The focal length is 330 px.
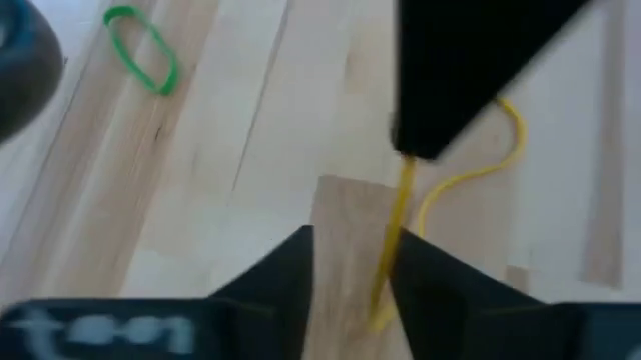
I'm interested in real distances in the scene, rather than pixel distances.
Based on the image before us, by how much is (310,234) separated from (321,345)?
0.233 ft

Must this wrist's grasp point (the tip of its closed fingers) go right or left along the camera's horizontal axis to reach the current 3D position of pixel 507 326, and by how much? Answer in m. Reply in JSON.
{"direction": "right", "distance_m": 0.018}

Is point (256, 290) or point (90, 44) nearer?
point (256, 290)

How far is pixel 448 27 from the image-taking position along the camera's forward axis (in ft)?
0.16

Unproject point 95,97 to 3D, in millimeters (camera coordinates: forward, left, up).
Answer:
(198, 140, 53)

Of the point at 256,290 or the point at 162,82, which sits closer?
the point at 256,290

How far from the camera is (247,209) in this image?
164 millimetres

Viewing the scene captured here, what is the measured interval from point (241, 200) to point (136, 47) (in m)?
0.13

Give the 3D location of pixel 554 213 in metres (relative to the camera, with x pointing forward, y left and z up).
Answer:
(0.142, -0.103, -0.013)

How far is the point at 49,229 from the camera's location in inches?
7.02

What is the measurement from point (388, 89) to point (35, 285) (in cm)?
21.4

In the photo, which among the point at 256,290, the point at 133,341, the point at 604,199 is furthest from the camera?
the point at 604,199

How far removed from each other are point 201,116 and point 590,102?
19.8 cm

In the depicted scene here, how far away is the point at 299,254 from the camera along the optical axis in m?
0.08

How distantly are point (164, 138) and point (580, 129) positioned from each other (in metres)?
0.21

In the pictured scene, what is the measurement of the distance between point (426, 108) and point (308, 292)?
59mm

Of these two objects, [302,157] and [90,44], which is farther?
[90,44]

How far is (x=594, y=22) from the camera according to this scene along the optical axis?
0.535 ft

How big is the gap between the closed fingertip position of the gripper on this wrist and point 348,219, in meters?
0.05

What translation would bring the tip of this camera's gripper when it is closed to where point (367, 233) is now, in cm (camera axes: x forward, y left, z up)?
(4.3, -1.1, -0.4)

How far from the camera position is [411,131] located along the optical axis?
61mm

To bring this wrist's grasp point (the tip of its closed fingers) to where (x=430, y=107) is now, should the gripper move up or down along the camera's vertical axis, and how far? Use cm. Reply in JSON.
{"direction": "up", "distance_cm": 3.2}

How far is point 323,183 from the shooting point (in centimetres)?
16.2

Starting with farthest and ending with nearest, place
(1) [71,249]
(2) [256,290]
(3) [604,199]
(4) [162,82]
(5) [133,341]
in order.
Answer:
(4) [162,82], (1) [71,249], (3) [604,199], (2) [256,290], (5) [133,341]

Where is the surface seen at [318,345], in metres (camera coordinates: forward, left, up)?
(0.142, 0.002, -0.072)

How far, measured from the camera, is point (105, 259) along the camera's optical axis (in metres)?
0.17

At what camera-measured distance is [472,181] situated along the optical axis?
0.496 ft
